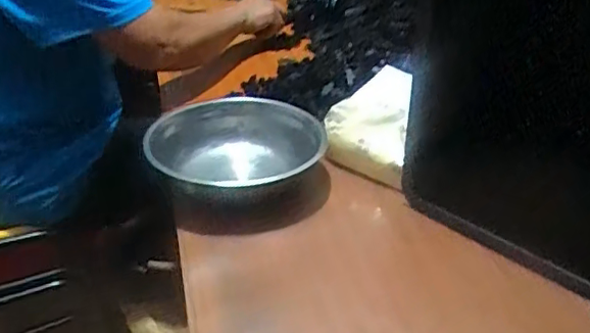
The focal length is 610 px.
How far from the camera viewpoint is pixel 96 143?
0.989 metres

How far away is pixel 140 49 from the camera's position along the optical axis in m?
0.914

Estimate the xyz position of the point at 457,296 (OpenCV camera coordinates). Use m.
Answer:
(0.154, 0.123, 0.575)

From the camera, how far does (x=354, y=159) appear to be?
2.418ft

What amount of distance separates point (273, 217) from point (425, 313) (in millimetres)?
200

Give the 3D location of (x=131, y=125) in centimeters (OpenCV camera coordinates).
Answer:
(-27.5, -7.0, 102.2)

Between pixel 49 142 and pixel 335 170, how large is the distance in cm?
43.9

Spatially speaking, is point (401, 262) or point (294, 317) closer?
point (294, 317)

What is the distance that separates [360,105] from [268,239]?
0.823 ft

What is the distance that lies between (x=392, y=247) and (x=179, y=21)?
486 millimetres

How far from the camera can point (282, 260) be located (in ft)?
1.952

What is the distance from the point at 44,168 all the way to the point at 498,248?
2.236 ft

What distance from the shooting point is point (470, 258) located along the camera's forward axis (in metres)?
0.629

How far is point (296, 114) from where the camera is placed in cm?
78.6

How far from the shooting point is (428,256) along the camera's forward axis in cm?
63.8

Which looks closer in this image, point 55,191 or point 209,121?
point 209,121

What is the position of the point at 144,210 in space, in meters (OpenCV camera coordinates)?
(-0.285, 0.084, 1.150)

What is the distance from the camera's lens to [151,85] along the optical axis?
40.01 inches

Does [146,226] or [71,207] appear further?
[146,226]

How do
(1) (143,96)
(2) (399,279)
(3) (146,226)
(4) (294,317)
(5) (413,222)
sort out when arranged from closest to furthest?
(4) (294,317)
(2) (399,279)
(5) (413,222)
(1) (143,96)
(3) (146,226)

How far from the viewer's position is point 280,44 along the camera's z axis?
127.5cm

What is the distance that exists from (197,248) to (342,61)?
1.495 feet

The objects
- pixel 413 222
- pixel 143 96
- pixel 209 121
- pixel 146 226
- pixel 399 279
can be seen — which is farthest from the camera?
pixel 146 226
